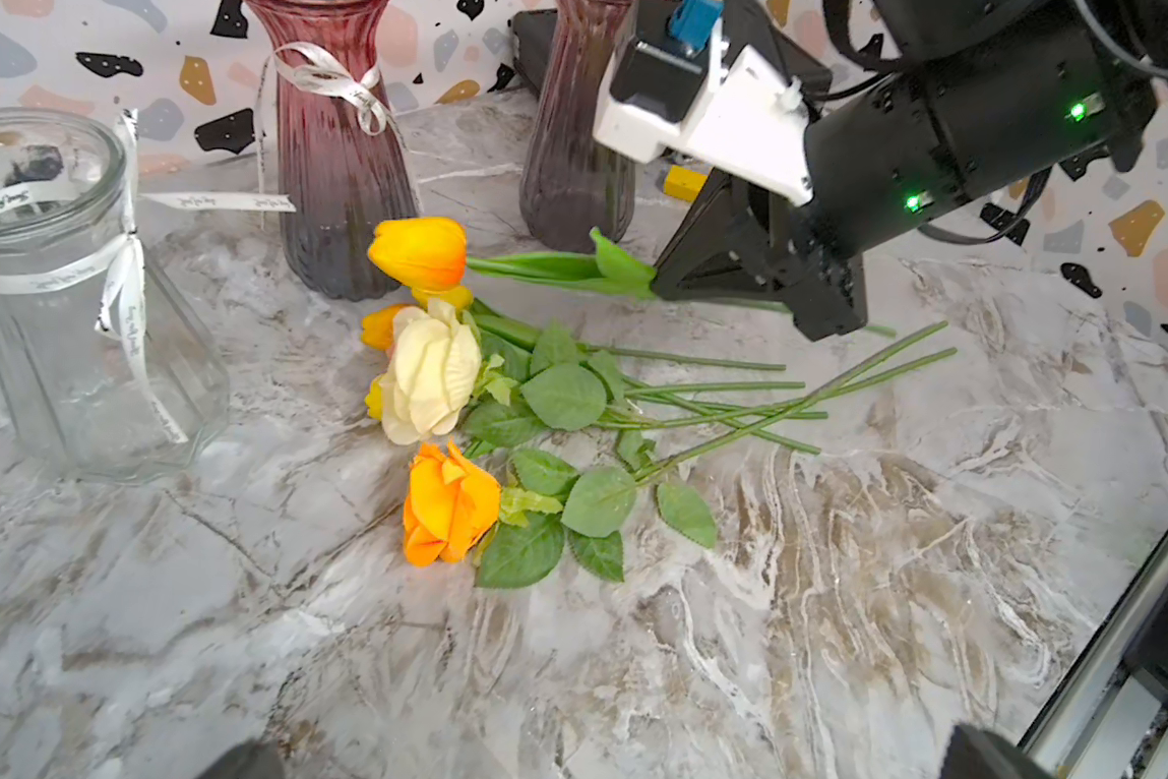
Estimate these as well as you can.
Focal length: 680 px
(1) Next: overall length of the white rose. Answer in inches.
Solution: About 3 inches
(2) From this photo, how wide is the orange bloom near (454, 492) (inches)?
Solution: About 2 inches
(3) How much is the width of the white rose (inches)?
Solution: About 2 inches
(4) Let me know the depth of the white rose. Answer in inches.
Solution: About 16 inches
